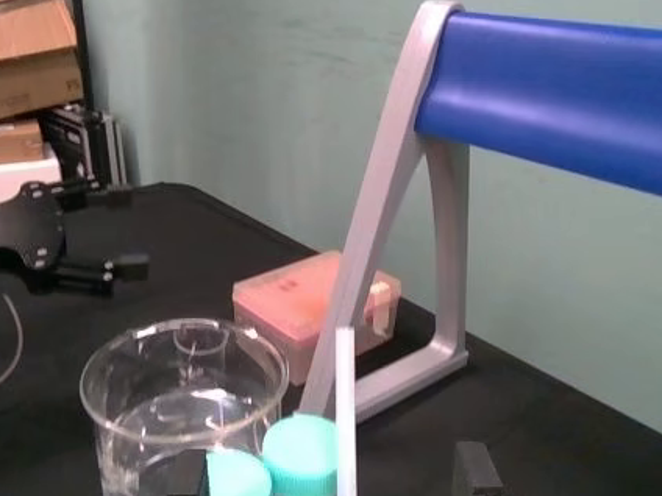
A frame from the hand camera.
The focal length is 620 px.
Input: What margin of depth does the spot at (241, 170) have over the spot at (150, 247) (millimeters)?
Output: 603 mm
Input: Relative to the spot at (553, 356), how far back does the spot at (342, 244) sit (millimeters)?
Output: 277 mm
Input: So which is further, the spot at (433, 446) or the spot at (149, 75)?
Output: the spot at (149, 75)
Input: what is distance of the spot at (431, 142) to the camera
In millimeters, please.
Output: 384 mm
